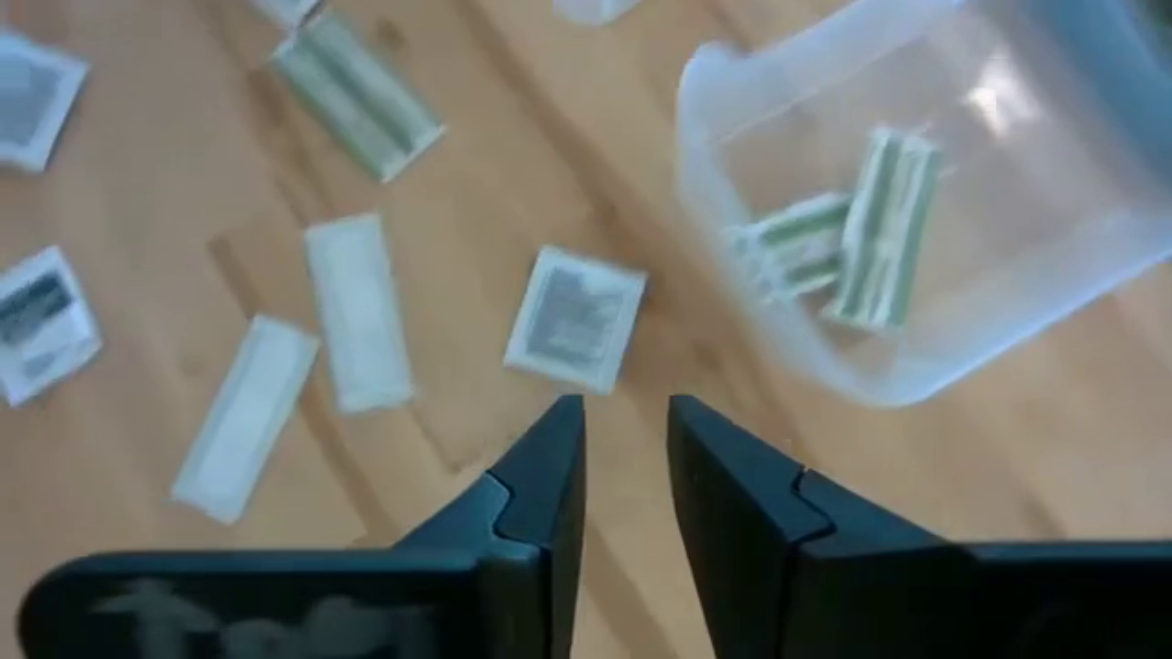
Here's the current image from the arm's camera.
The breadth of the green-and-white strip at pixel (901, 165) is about 3cm.
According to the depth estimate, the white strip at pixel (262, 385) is 27cm from the camera.
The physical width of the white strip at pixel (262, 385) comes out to 3cm.
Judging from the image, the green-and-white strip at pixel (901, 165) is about 9cm long.
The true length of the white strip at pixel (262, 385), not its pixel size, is 9cm.
